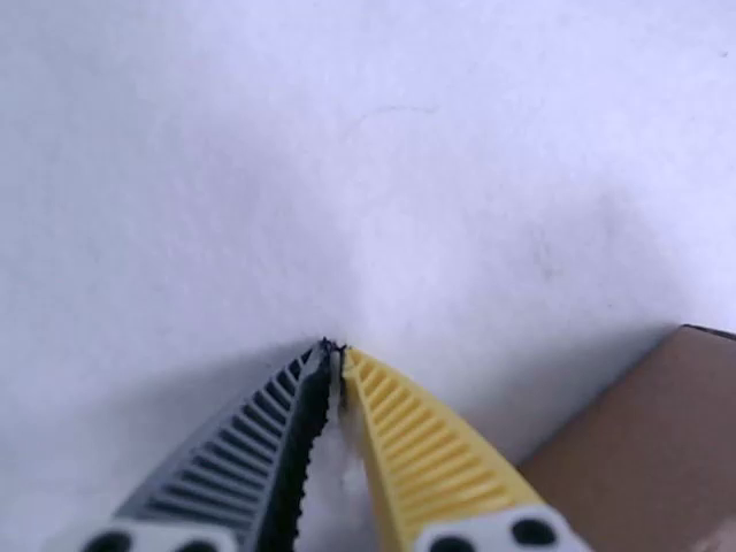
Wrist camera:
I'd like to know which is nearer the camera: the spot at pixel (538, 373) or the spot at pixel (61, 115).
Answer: The spot at pixel (61, 115)
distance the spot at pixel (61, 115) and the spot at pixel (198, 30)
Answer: 39 mm
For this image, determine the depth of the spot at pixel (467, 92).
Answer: 137 mm
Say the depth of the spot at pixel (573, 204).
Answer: 145 mm
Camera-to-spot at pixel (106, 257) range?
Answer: 132 mm
